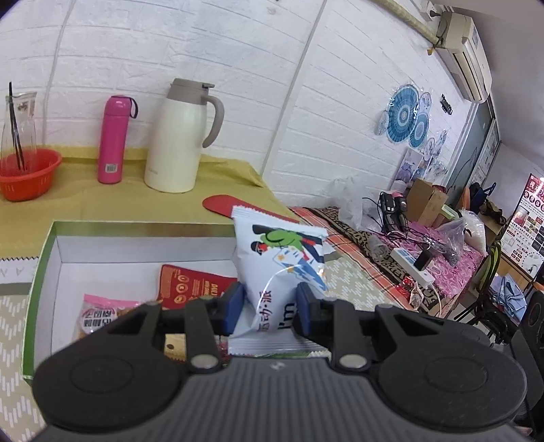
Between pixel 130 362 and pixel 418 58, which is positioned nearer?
pixel 130 362

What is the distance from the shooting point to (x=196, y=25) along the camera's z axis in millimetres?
447

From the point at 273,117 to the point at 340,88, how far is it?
289 millimetres

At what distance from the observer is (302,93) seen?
2.380 ft

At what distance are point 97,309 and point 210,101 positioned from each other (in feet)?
1.48

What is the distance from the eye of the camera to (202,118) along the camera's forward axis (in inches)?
20.10

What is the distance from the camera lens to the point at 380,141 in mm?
1078

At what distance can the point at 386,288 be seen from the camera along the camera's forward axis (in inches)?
25.32

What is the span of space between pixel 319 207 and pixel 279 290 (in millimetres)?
951

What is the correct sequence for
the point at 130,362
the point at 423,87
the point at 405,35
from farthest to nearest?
the point at 423,87
the point at 405,35
the point at 130,362

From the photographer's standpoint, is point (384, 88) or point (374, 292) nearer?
point (374, 292)

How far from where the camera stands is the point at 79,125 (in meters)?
0.42

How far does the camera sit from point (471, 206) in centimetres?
224.0

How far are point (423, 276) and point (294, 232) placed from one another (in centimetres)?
74.8

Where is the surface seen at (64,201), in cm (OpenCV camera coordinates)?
(-41.8, -4.9, 35.6)

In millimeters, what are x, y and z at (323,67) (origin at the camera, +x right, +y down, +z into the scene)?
(139, -520, 703)

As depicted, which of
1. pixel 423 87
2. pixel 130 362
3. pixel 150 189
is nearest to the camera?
pixel 130 362

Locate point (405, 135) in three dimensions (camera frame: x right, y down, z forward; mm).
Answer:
(663, -481, 1164)

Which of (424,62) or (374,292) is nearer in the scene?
(374,292)

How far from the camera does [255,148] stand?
760 mm

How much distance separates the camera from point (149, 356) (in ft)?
0.18

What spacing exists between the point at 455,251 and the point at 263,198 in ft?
3.35

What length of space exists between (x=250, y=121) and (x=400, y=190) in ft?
3.61
